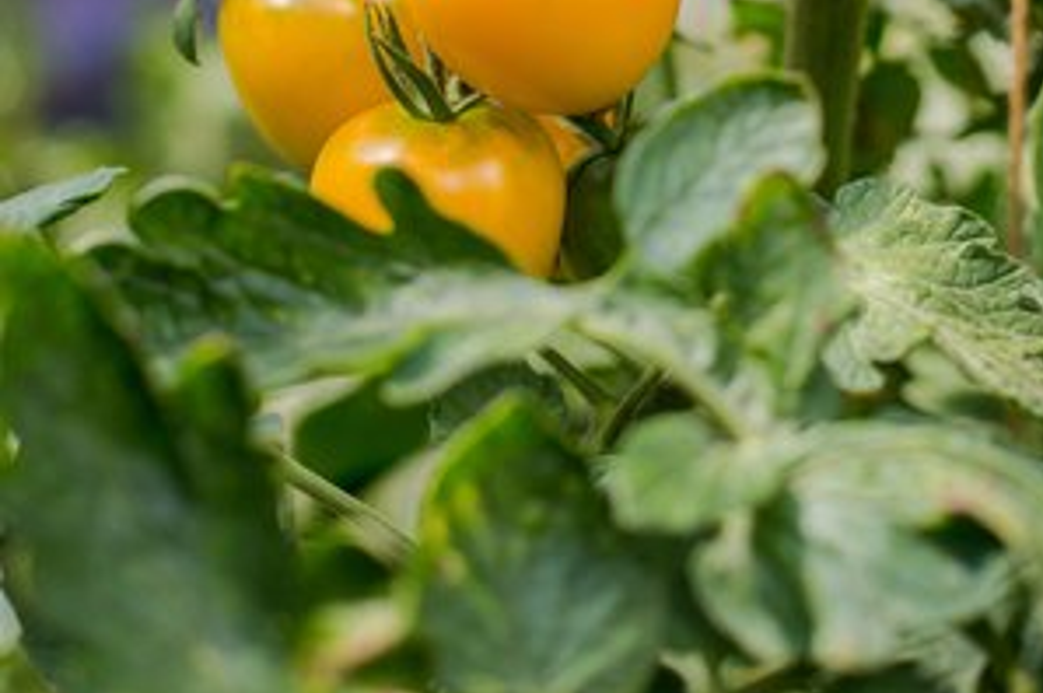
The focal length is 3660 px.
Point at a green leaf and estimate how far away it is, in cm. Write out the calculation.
Pixel: (320, 288)
Edges: (99, 253), (565, 323)
Apparent size = sqrt((565 - 99)^2 + (323 - 253)^2) = 471 px
True size: about 6.1 cm
Depth = focal length * true size / apparent size = 3660 * 6.1 / 471 = 47.4 cm
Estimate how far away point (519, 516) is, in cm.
45.6
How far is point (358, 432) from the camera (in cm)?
73.9
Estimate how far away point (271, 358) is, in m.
0.468
